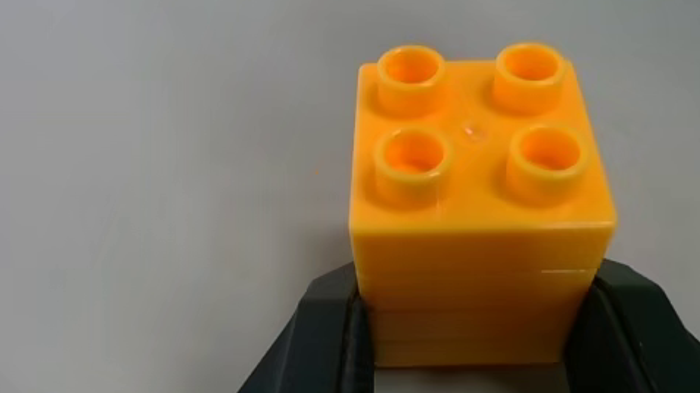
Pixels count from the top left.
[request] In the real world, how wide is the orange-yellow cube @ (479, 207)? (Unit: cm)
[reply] 3.3
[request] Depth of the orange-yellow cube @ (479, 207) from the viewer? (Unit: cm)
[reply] 7.1
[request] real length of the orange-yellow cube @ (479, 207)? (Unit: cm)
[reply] 4.8
